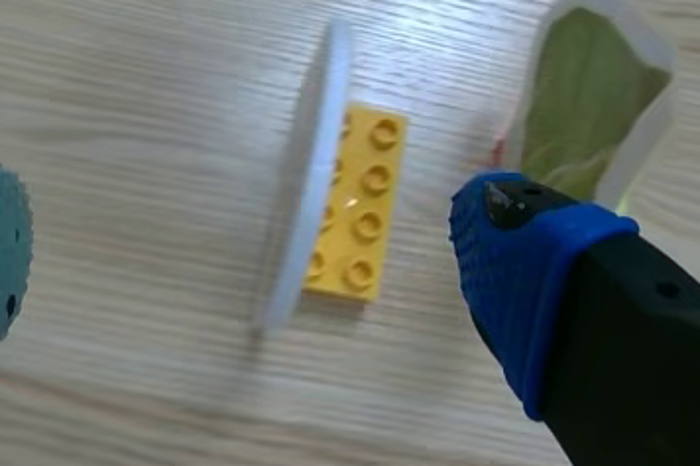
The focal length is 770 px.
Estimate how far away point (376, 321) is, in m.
0.275
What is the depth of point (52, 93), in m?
0.284
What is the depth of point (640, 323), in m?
0.089
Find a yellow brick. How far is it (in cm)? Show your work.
Position in the image: (347, 264)
Opposite edges: (341, 295), (377, 111)
Size in the image = √((377 - 341)² + (295 - 111)²) = 187 px
Physical size ≈ 6.3 cm
Depth = focal length × physical size / size in the image = 770 × 6.3 / 187 = 25.9 cm
